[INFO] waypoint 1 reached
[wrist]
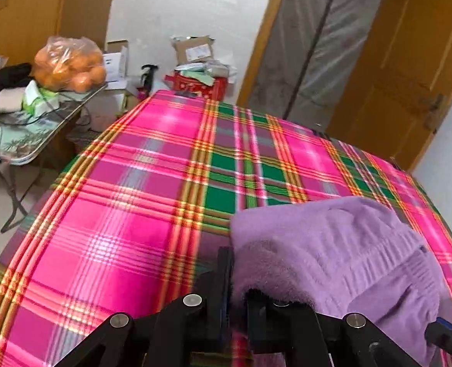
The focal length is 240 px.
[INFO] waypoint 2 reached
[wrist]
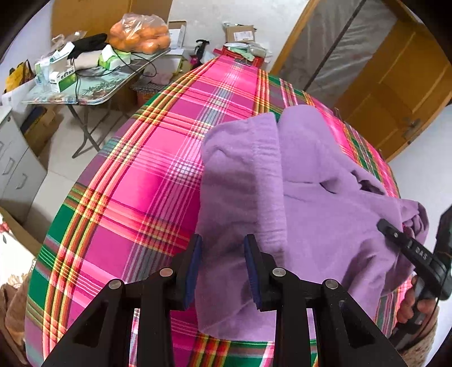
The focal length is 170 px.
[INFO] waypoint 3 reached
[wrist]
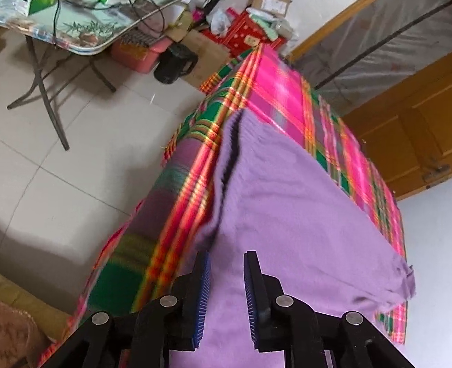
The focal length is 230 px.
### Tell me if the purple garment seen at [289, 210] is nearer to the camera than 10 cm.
No

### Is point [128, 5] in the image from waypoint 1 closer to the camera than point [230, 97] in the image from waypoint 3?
No

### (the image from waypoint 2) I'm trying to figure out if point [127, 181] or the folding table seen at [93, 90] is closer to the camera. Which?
Point [127, 181]

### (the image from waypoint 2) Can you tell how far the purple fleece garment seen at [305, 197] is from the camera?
18.8 cm

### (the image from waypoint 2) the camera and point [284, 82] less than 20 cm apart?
No

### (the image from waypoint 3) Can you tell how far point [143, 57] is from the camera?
100.3 cm

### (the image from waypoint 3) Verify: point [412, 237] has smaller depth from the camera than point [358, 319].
No

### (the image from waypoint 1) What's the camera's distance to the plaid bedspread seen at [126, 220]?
22.3 cm

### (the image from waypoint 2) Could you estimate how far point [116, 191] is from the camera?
14.2 cm

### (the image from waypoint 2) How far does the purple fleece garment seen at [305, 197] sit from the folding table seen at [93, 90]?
62.9 cm

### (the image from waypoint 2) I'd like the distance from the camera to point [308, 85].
140.3 cm

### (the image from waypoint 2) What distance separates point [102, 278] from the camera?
10.5 cm

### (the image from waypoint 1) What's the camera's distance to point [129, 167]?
28.3 cm

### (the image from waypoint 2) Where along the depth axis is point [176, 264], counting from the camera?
8.4 cm

